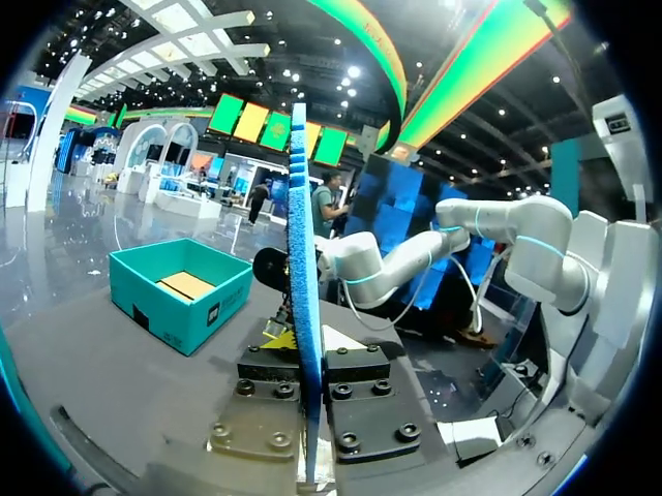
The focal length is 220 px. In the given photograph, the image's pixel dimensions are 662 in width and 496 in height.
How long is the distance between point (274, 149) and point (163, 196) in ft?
12.098

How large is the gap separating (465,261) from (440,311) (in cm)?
74.3

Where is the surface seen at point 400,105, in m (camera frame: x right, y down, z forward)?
(1.925, -3.447, 4.313)

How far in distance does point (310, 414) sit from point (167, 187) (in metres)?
6.315

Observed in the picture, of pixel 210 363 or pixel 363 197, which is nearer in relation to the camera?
pixel 210 363

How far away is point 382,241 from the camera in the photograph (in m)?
2.221

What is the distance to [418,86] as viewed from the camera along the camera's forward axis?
394.5 centimetres

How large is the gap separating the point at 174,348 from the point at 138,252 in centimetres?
29.7

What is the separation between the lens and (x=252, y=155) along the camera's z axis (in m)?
6.526

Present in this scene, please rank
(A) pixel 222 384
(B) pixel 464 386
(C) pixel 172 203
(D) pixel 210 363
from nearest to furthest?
(A) pixel 222 384, (D) pixel 210 363, (B) pixel 464 386, (C) pixel 172 203

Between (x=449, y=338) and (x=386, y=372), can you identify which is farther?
(x=449, y=338)

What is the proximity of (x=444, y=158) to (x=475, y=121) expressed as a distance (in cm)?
222.1

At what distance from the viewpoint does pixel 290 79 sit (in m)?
4.946

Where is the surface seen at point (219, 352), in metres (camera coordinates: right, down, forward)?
(-0.242, 0.252, 0.432)

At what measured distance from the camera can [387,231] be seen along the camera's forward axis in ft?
7.210

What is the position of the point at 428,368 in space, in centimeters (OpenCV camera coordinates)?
(116.1, 133.3, 191.1)

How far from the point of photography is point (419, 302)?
94.59 inches

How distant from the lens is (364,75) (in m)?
4.032

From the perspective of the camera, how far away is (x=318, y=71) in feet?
14.414

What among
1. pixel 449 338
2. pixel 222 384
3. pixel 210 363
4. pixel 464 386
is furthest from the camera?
pixel 449 338

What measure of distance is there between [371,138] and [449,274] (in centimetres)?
542.6

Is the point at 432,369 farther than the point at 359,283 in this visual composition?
Yes

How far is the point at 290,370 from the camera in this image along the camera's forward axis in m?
0.074
